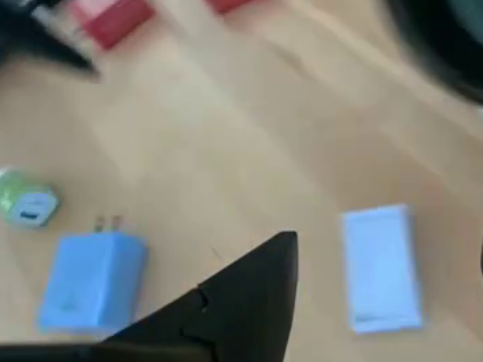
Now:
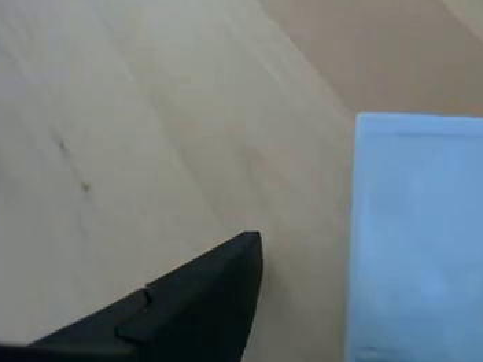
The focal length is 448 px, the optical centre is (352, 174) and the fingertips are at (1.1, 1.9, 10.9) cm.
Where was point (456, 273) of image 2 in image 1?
[390, 278]
